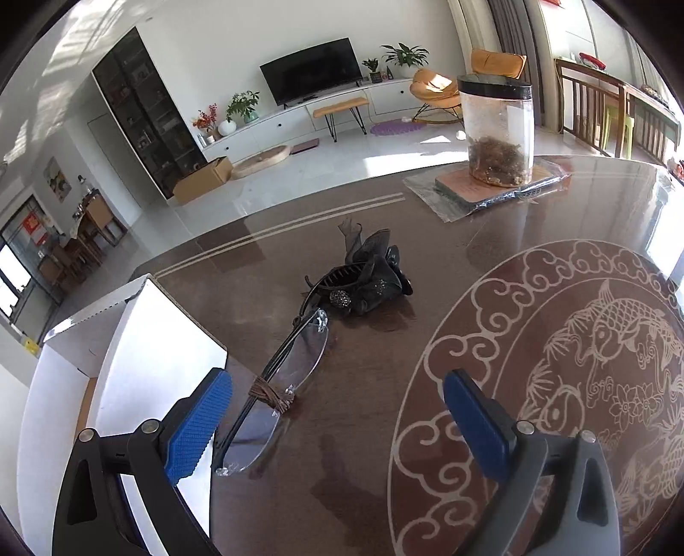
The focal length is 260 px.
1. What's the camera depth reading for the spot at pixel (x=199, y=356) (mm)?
about 179 mm
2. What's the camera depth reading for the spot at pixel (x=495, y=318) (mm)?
about 159 mm
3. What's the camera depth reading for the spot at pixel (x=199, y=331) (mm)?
about 185 mm
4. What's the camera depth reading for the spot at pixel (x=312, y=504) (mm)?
about 123 mm
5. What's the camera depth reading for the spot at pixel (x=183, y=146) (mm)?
about 2251 mm
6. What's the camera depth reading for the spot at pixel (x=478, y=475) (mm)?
about 104 mm
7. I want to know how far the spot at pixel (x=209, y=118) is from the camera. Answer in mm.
about 2106 mm
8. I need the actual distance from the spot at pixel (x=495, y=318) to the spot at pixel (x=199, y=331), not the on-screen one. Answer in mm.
about 218 mm
